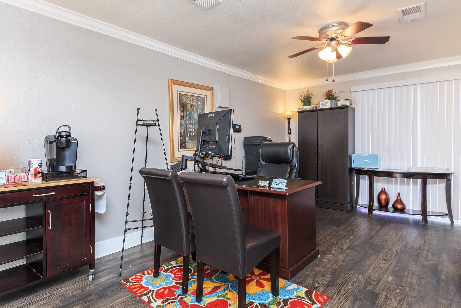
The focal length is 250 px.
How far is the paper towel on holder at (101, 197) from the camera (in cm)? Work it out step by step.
Opposite edges: (100, 182), (100, 213)
Physical size ≈ 32.1 cm
Size in pixels = 213 − 182 = 31 px
Distance = focal length × physical size / size in pixels = 250 × 32.1 / 31 = 258.9 cm
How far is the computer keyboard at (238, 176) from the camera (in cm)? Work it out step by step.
Opposite edges: (218, 173), (254, 179)
Physical size ≈ 39.2 cm
Size in pixels = √((254 − 218)² + (179 − 173)²) = 36 px
Distance = focal length × physical size / size in pixels = 250 × 39.2 / 36 = 272.2 cm
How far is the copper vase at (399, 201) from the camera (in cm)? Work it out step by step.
Opposite edges: (399, 192), (399, 210)
Physical size ≈ 30.3 cm
Size in pixels = 210 − 192 = 18 px
Distance = focal length × physical size / size in pixels = 250 × 30.3 / 18 = 420.8 cm
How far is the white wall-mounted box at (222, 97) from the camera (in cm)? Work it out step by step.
Opposite edges: (218, 84), (219, 107)
Physical size ≈ 38.3 cm
Size in pixels = √((219 − 218)² + (107 − 84)²) = 23 px
Distance = focal length × physical size / size in pixels = 250 × 38.3 / 23 = 416.3 cm
